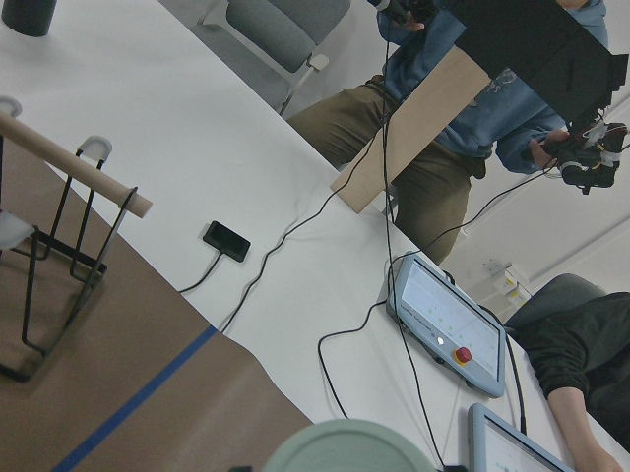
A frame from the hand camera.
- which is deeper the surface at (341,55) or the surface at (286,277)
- The surface at (341,55)
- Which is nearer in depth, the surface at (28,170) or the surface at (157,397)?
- The surface at (157,397)
